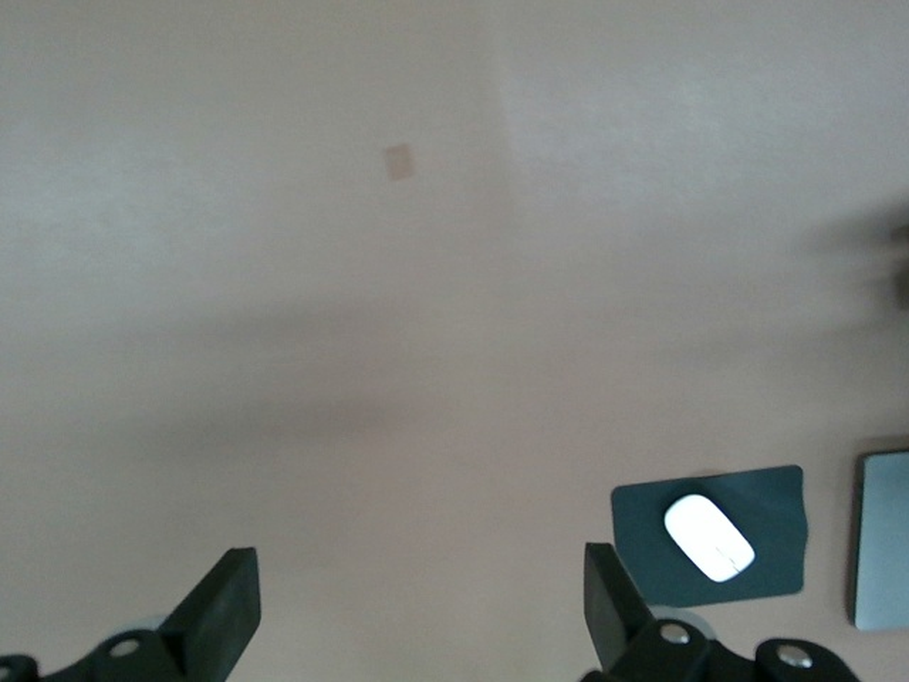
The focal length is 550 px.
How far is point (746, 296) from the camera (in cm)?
53.7
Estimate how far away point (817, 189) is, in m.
0.513
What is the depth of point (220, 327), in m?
0.544
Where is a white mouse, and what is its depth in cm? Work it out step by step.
Pixel: (708, 539)
Edge pixels: (688, 554), (727, 520)
Span in the image = √((727 - 688)² + (554 - 520)²) = 52 px
Physical span ≈ 5.5 cm
Distance from the camera = focal length × physical span / span in the image = 550 × 5.5 / 52 = 58.2 cm
